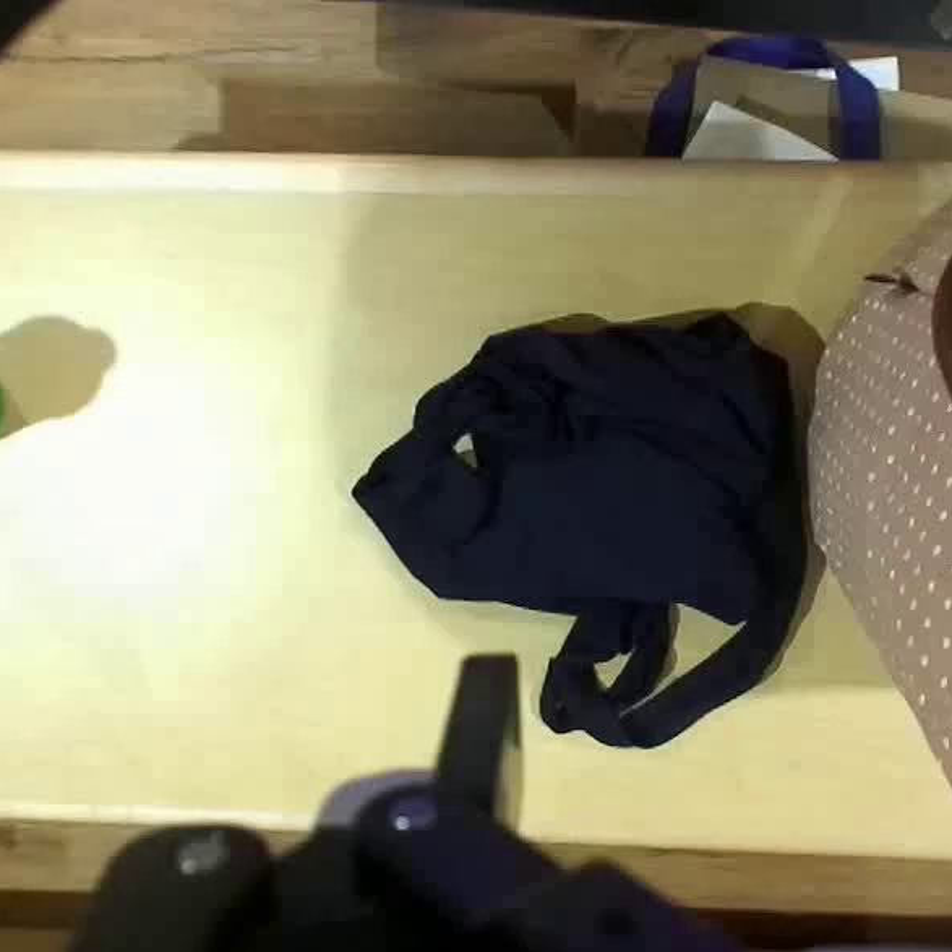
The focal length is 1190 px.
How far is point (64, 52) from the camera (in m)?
1.238
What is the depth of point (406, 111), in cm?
122.8
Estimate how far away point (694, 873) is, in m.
1.394
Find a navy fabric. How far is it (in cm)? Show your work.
Pixel: (615, 513)
Endpoints: (485, 343), (771, 662)
Span in pixels = sqrt((771 - 485)**2 + (662 - 343)**2) = 428 px
Actual span ~ 29.6 cm
Depth = focal length * actual span / span in pixels = 1190 * 29.6 / 428 = 82.3 cm
